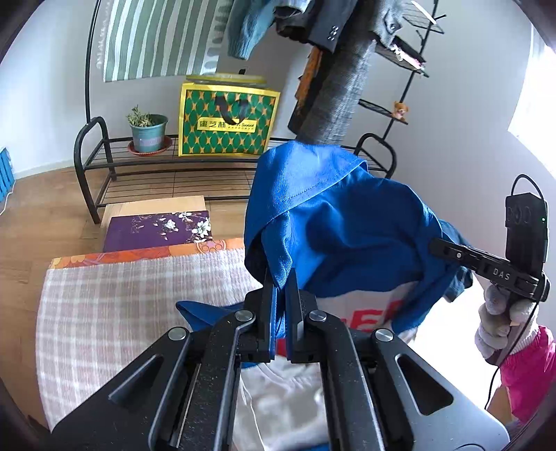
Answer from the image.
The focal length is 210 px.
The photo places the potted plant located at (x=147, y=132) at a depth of 63.4 cm.
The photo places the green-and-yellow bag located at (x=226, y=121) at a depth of 66.9 cm.
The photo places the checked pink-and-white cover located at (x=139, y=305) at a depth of 27.2 cm.
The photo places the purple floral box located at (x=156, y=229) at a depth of 54.3 cm.
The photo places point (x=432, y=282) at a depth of 19.2 cm.
